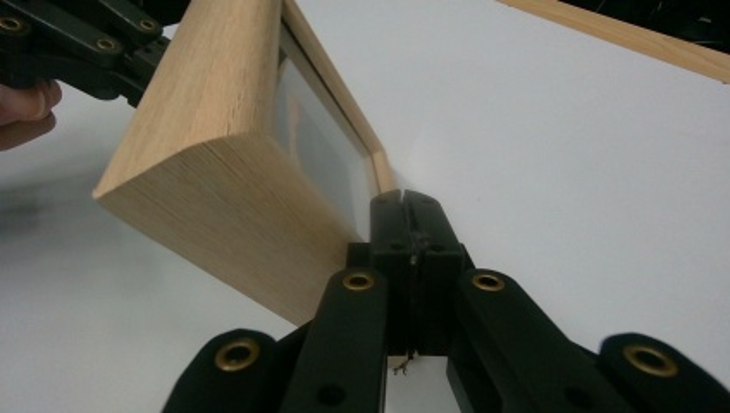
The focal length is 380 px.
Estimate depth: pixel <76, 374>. 15.6 cm
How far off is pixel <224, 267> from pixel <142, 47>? 10.4 cm
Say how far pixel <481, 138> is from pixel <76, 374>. 24.5 cm
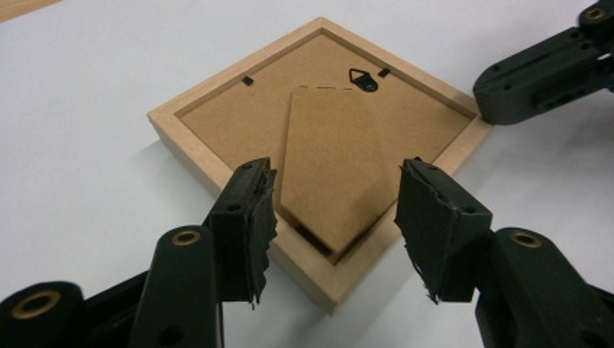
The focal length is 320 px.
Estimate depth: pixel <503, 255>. 6.1 cm
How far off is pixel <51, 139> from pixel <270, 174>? 16.1 cm
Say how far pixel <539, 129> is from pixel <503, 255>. 16.4 cm
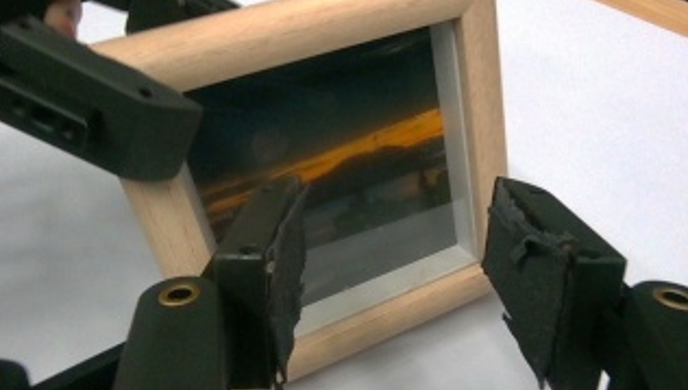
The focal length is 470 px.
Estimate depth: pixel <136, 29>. 15.4 cm
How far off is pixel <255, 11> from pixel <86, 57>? 4.3 cm
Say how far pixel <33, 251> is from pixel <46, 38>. 16.4 cm
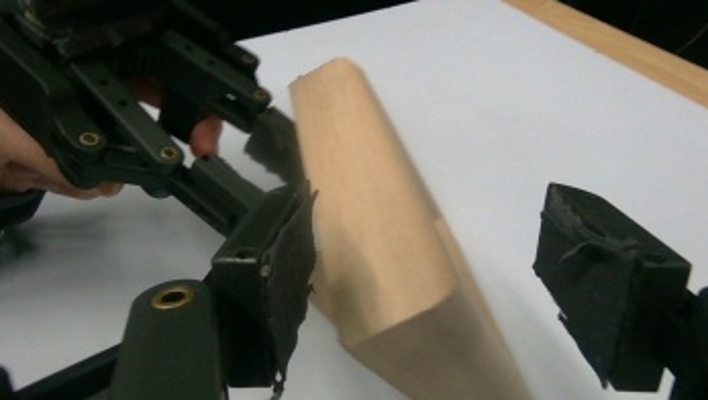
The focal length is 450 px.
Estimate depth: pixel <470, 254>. 25.3 cm
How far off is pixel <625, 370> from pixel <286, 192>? 6.9 cm
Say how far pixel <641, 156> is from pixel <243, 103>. 27.7 cm
